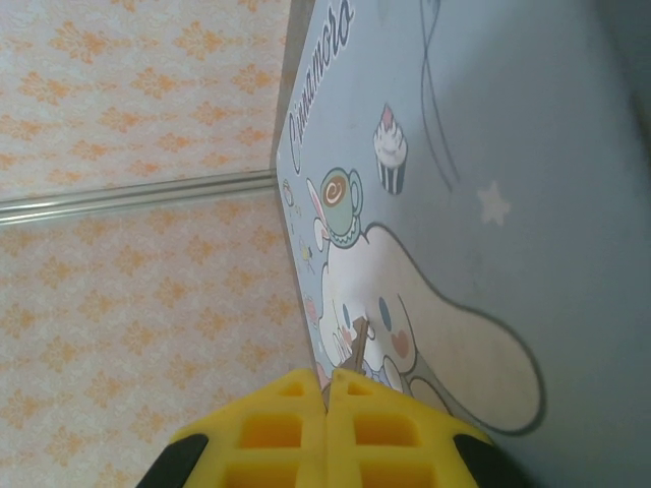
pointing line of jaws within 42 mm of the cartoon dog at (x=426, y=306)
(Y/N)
Y.
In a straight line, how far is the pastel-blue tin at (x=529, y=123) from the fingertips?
70 mm.
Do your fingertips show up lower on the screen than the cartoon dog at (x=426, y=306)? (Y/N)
Y.
